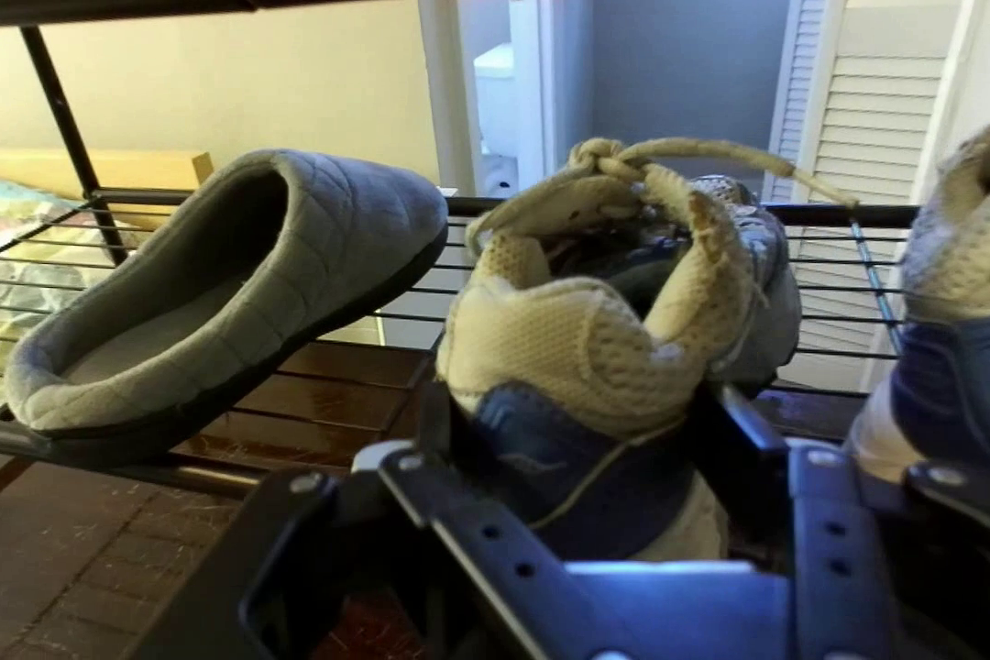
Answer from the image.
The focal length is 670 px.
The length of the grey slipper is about 21.9 centimeters.
